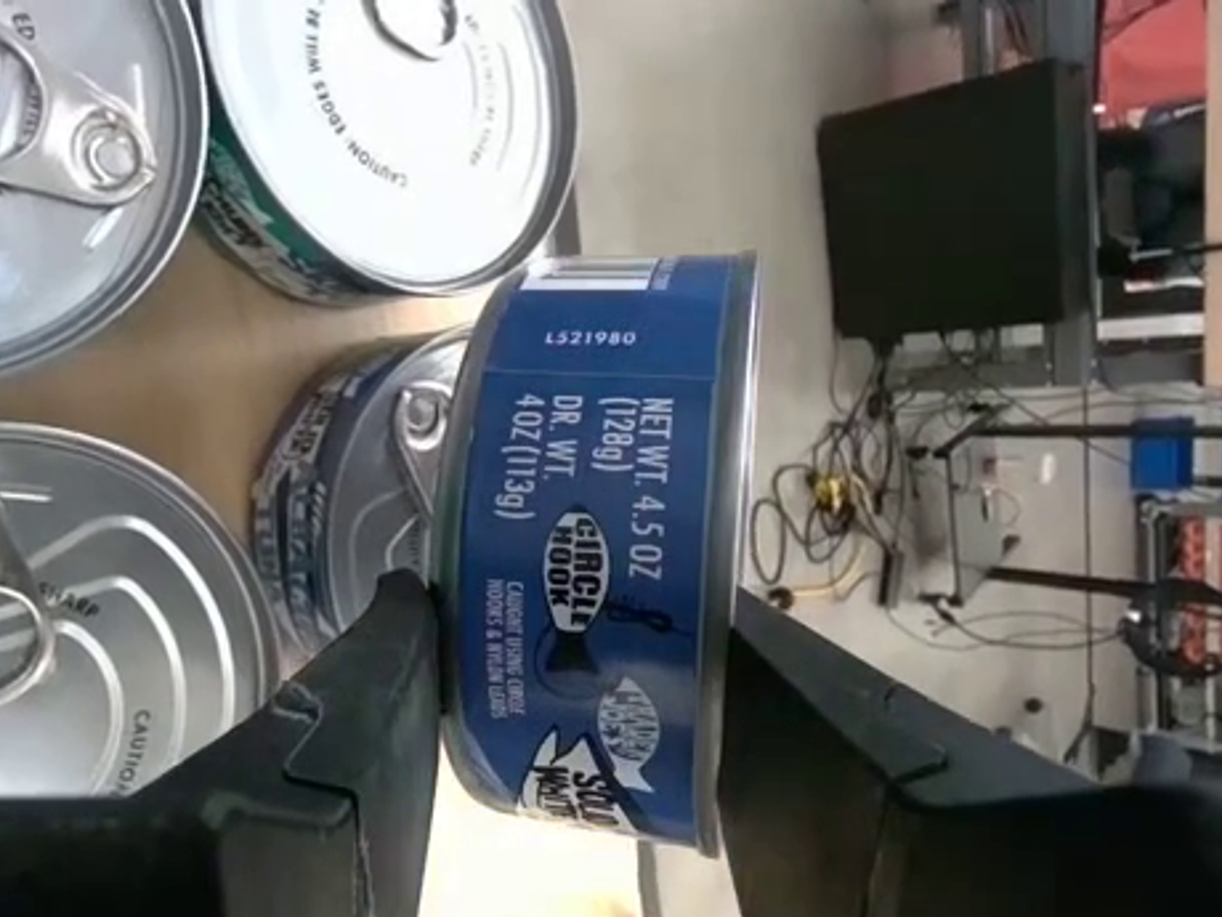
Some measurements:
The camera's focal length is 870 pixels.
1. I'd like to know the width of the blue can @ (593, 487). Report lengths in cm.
3.4 centimeters
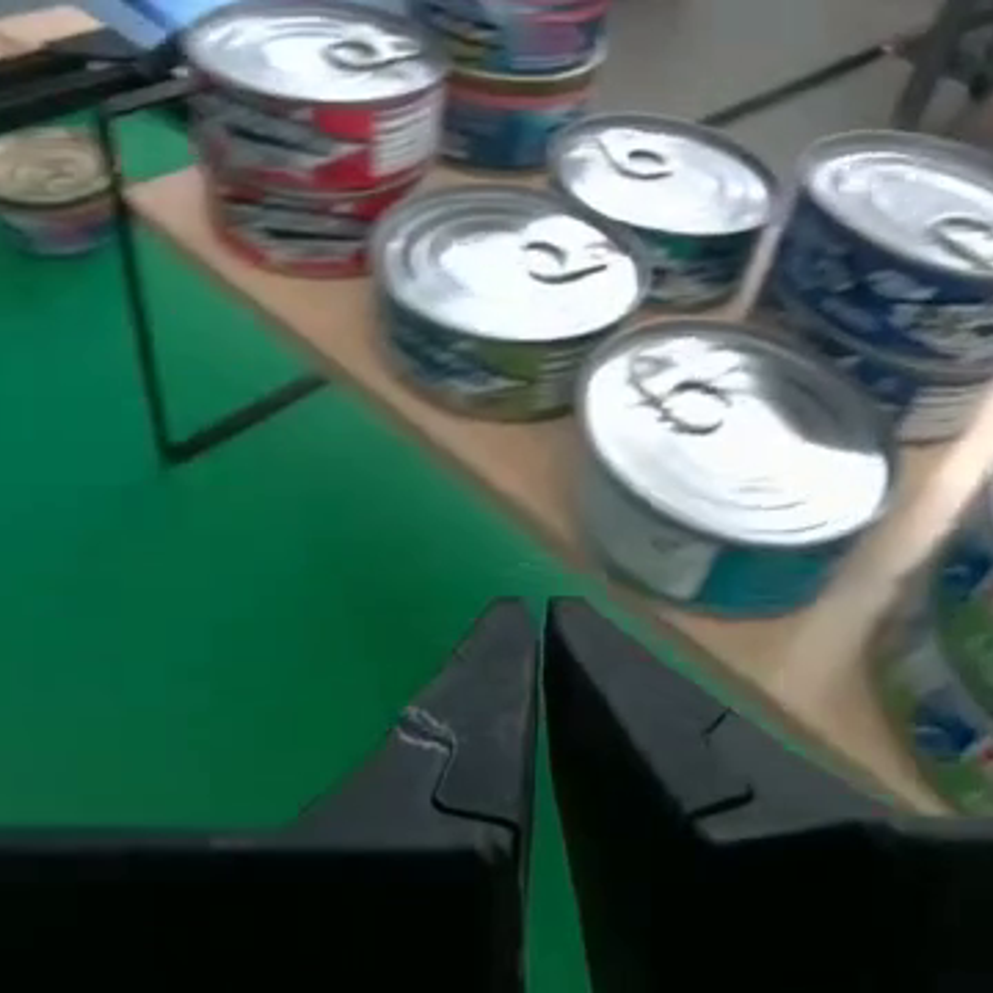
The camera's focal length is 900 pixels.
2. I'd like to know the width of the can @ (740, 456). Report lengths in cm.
8.0 centimeters
